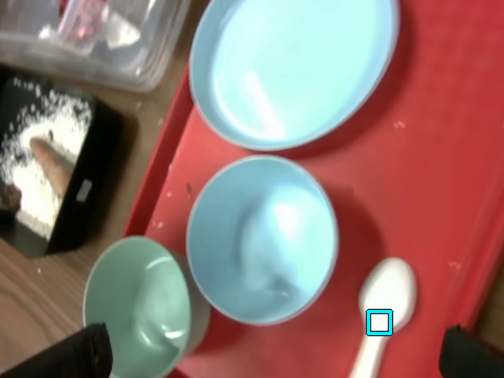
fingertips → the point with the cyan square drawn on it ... 190 mm.
